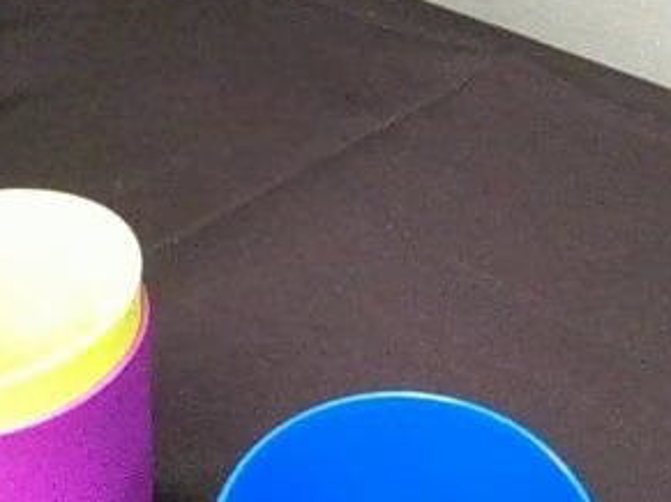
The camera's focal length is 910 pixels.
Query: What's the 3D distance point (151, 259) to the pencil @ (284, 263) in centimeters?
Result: I'd need a view that shows the pencil, and this one doesn't.
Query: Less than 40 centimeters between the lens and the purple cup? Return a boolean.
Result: True
